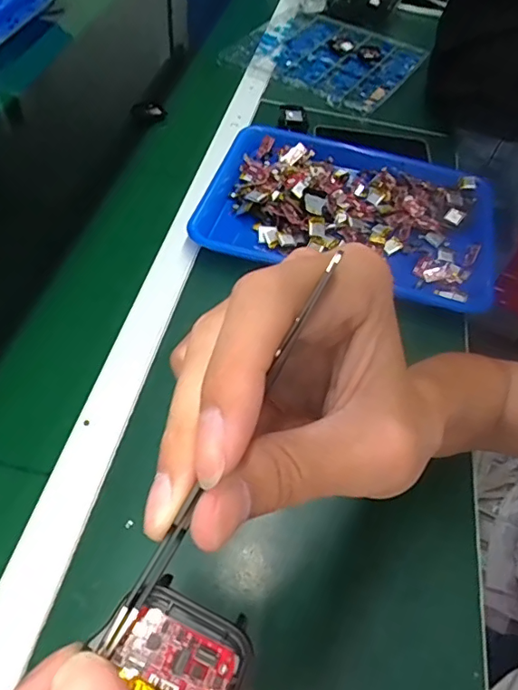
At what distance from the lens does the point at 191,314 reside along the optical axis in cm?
53.1

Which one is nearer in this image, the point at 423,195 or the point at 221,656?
the point at 221,656

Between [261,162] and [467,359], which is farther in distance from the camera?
[261,162]

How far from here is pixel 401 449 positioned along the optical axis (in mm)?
151

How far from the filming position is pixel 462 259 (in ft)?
1.942

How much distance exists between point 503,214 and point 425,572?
54.2cm

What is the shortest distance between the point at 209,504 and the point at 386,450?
56mm

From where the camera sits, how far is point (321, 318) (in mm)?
156

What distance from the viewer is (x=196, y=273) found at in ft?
1.809

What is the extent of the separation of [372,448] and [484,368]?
0.272 m

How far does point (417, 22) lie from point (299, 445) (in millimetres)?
1144

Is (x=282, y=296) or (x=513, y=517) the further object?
(x=513, y=517)

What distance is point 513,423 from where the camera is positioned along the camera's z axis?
1.215 ft

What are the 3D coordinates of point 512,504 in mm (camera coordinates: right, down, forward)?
(444, 280, 915)

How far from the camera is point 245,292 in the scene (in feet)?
0.454

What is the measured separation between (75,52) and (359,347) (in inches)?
51.81

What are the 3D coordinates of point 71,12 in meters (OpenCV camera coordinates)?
(-0.423, -0.749, 1.173)

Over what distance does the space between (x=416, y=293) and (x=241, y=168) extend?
275 mm

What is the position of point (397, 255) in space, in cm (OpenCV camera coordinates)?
(15.4, -9.9, 58.0)

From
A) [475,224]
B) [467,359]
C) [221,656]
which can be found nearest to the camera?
[221,656]

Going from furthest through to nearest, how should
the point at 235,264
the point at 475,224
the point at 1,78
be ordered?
the point at 1,78
the point at 475,224
the point at 235,264

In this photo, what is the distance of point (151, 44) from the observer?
1.409m

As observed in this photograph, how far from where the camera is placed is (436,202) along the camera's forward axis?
631 mm
